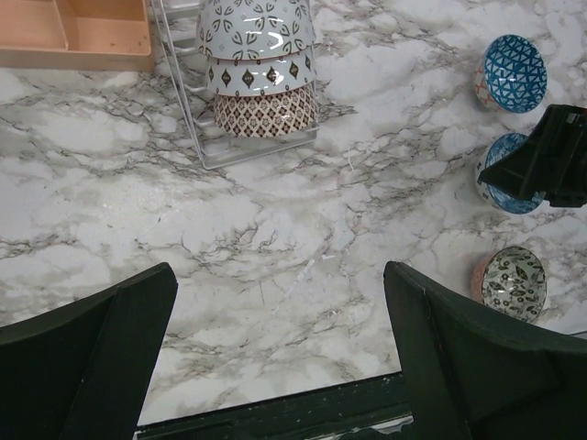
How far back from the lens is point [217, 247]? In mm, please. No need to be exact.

452 mm

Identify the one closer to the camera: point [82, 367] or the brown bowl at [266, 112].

point [82, 367]

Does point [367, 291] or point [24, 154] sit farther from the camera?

point [367, 291]

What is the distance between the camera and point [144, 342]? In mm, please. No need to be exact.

119 mm

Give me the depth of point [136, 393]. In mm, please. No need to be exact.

113 mm

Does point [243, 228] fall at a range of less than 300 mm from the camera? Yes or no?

no

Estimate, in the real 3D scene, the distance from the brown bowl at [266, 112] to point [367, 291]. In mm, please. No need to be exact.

289 mm

